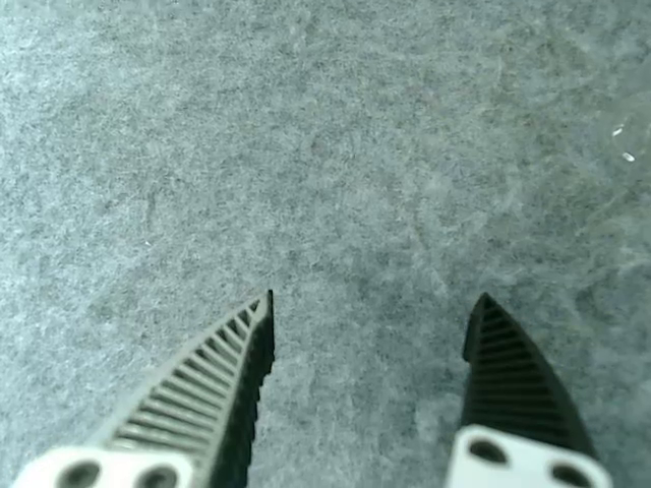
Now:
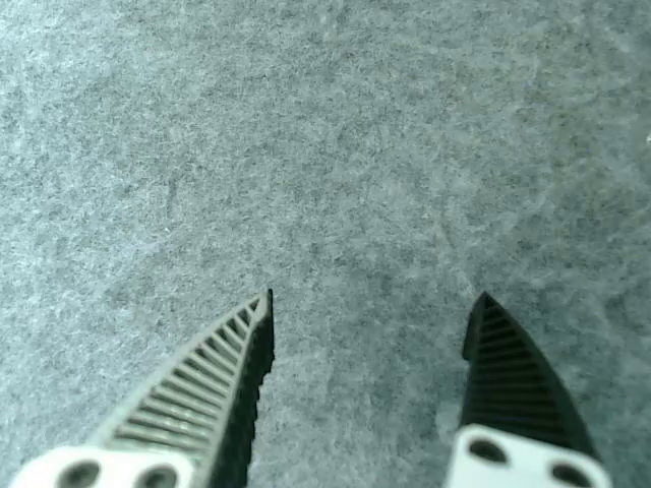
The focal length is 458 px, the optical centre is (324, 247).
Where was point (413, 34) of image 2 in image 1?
[381, 41]
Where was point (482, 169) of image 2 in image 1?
[452, 170]
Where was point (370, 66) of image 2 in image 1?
[341, 74]
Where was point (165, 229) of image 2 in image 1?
[145, 242]
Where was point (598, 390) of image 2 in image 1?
[571, 381]
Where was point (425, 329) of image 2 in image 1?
[403, 330]
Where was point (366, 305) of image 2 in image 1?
[345, 308]
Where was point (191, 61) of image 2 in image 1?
[165, 76]
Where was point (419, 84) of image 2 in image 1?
[388, 90]
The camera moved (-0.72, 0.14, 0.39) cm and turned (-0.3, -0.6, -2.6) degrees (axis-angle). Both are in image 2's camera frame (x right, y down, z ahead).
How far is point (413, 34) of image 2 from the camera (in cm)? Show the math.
Same point in image 1: (381, 41)
Lens distortion: small
Without the rotation = (381, 41) rotated by (0.3, 0.6, 2.6) degrees = (395, 41)
Shift in x = 395 − 413 = -18 px
Pixels from centre = 395 − 324 = 71 px
Depth = (focal length × move right − pixels from centre × move ahead) ÷ shift = (458 × (-0.72) − 71 × 0.39) ÷ (-18) = (-329.76 − 27.69) ÷ (-18) = -357.45 ÷ (-18) = 19.9 cm
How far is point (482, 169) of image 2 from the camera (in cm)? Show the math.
Same point in image 1: (452, 170)
Lens distortion: small
Without the rotation = (452, 170) rotated by (0.3, 0.6, 2.6) degrees = (461, 173)
Shift in x = 461 − 482 = -21 px
Pixels from centre = 461 − 324 = 137 px
Depth = (focal length × move right − pixels from centre × move ahead) ÷ shift = (458 × (-0.72) − 137 × 0.39) ÷ (-21) = (-329.76 − 53.43) ÷ (-21) = -383.19 ÷ (-21) = 18.2 cm
